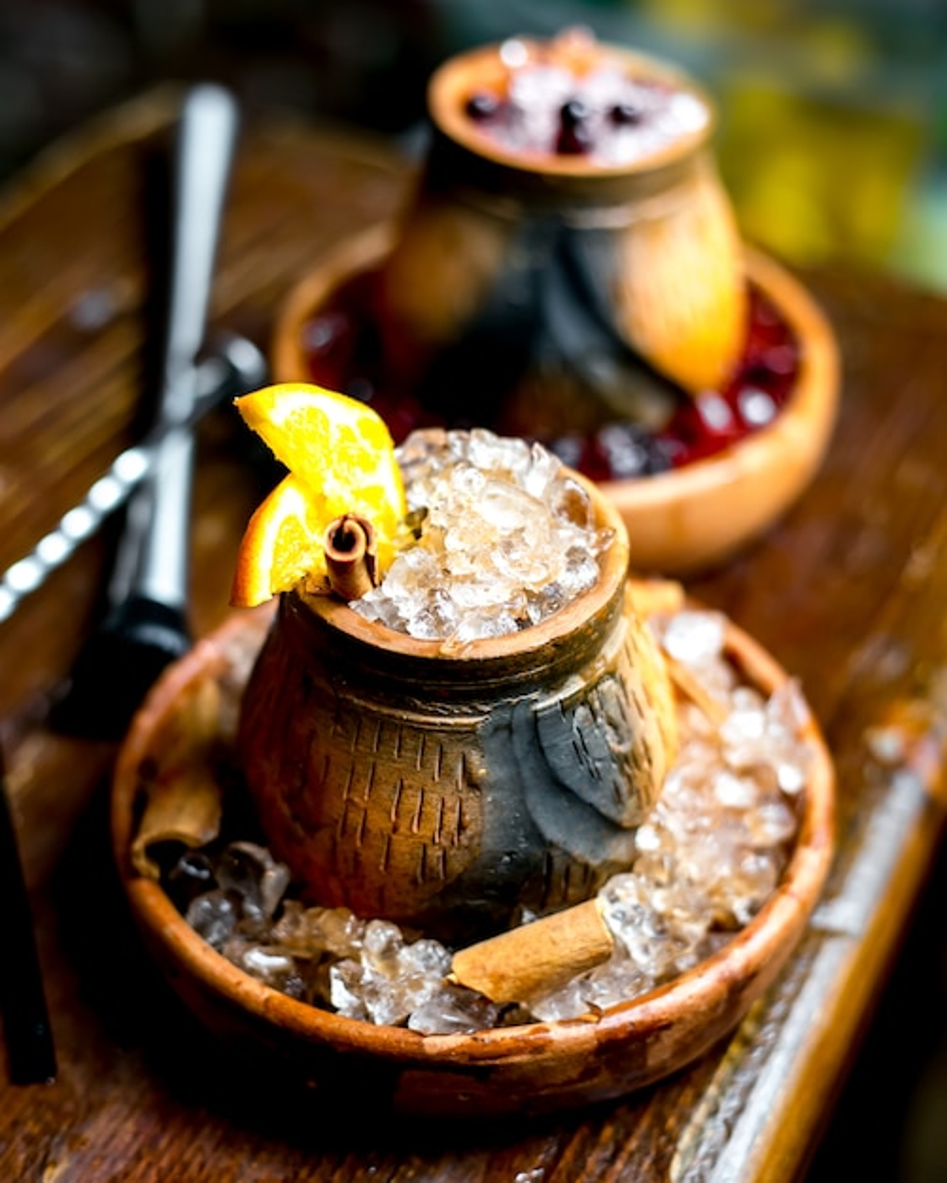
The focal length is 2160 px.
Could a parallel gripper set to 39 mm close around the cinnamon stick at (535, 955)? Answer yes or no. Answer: Yes
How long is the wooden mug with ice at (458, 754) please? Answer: Around 100 mm
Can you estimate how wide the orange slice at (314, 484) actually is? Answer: Around 50 mm
